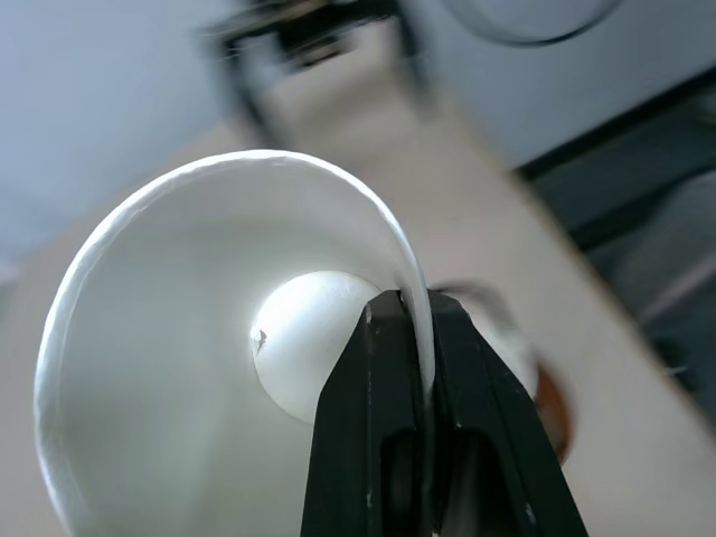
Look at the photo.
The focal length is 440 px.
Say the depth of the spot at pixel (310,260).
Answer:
4.9 inches
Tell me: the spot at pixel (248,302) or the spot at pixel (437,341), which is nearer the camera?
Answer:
the spot at pixel (437,341)
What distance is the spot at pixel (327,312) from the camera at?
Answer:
5.0 inches
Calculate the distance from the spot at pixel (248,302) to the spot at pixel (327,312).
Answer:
0.9 inches
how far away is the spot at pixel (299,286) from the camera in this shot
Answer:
5.2 inches
